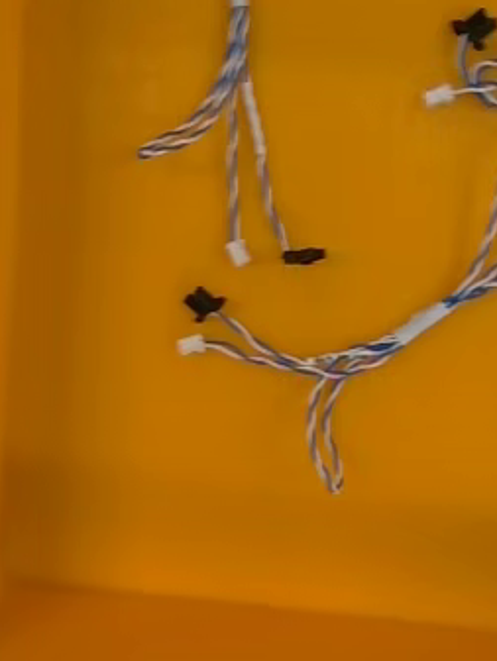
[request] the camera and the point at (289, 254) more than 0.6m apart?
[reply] no
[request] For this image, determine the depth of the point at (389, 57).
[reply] ~0.257m
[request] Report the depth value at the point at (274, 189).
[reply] ~0.263m
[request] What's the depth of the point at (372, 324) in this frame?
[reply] ~0.272m
